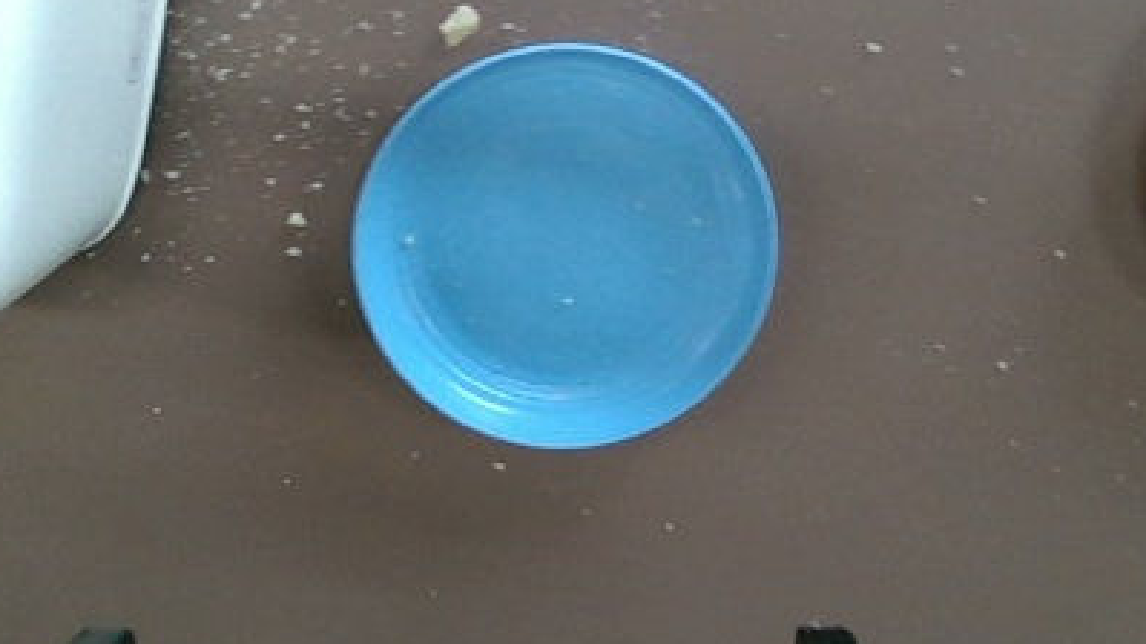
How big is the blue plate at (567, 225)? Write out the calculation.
Actual span ≈ 19.9 cm
Edges: (354, 245), (776, 245)
Apparent span = 776 − 354 = 422 px
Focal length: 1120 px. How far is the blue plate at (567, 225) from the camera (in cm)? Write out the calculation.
Distance = focal length × actual span / apparent span = 1120 × 19.9 / 422 = 52.8 cm
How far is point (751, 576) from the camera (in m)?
0.607
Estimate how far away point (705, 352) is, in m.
0.549
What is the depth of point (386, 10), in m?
0.513
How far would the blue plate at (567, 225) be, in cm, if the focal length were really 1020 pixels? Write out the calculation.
Distance = focal length × actual span / apparent span = 1020 × 19.9 / 422 = 48.1 cm
